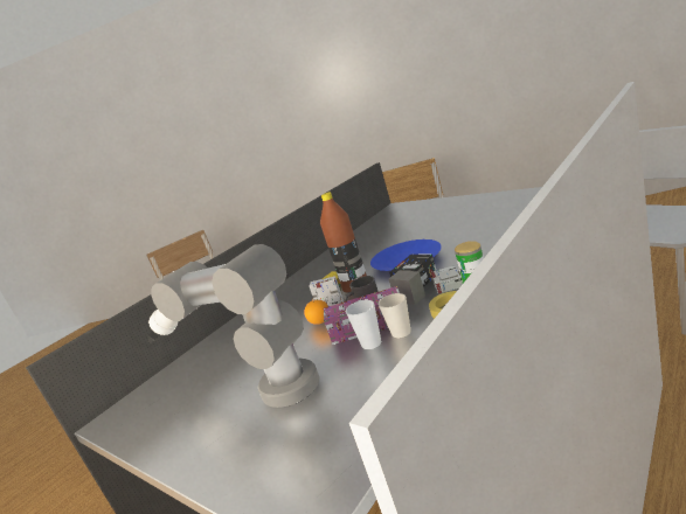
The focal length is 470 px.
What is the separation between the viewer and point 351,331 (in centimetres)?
118.8

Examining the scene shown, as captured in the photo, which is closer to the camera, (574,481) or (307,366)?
(574,481)

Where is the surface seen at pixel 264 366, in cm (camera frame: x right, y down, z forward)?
(-16.5, 23.1, 98.9)

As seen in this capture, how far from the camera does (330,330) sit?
1.18m

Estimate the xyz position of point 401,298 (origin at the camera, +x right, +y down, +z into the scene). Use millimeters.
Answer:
(142, 101, 1145)

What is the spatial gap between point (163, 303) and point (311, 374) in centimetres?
39.5

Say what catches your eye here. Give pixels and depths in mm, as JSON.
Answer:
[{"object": "plate", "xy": [402, 251], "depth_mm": 1636}, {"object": "box", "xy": [326, 291], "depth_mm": 1398}, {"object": "block", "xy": [408, 285], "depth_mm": 1249}, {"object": "cup", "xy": [395, 314], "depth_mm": 1104}]

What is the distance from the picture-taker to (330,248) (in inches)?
56.28

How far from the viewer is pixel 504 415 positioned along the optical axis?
640mm

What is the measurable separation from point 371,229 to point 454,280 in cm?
77.3

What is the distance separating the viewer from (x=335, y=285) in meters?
1.39

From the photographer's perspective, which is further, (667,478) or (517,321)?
(667,478)

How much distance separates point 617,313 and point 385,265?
0.67m

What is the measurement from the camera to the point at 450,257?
1483mm

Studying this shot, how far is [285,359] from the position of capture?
100.9 centimetres

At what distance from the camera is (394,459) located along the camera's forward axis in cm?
43.5

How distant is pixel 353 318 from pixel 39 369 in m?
0.77

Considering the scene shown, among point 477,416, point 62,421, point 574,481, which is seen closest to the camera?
point 477,416
